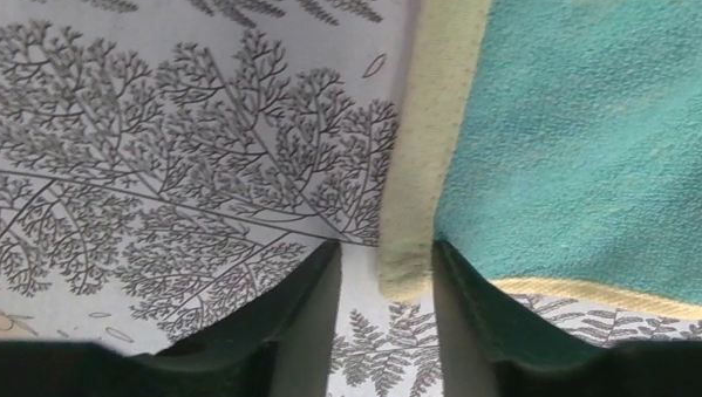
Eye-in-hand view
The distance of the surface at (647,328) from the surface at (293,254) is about 0.13 meters.
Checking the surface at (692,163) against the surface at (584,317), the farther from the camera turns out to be the surface at (584,317).
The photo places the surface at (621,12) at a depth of 0.12 meters.
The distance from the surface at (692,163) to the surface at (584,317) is 0.07 meters.
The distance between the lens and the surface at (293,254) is 0.15 meters.
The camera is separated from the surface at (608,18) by 0.12 meters.
